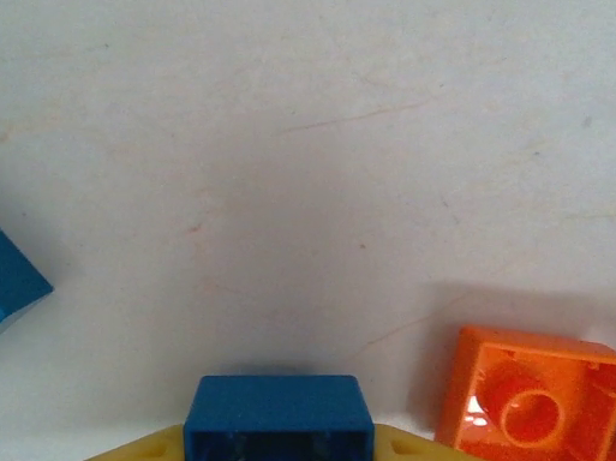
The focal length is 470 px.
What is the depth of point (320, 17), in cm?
9.0
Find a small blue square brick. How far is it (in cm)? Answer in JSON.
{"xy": [280, 444], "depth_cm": 8.3}
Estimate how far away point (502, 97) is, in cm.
9.3
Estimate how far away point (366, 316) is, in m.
0.103
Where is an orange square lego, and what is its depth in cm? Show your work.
Position in the image: (533, 401)
Opposite edges: (452, 374), (615, 428)
Size in pixels = √((615 − 452)² + (428 − 374)²) = 172 px
True size ≈ 3.3 cm
Depth = focal length × true size / size in pixels = 470 × 3.3 / 172 = 9.0 cm
